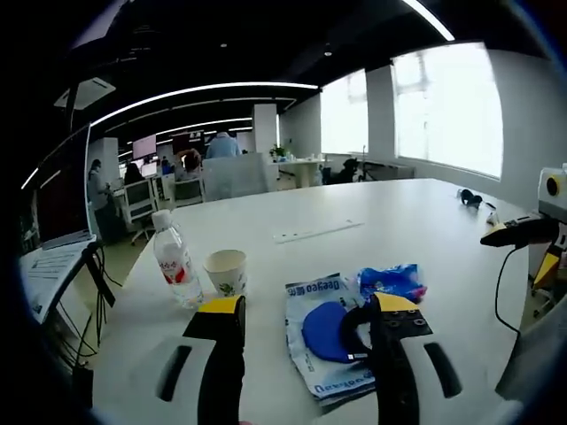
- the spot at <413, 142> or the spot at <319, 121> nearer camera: the spot at <413, 142>
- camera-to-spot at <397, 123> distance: 8 ft
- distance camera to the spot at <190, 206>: 3 ft
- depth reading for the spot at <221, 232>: 2 ft
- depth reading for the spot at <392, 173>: 8 ft
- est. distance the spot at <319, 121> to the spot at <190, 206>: 14 ft
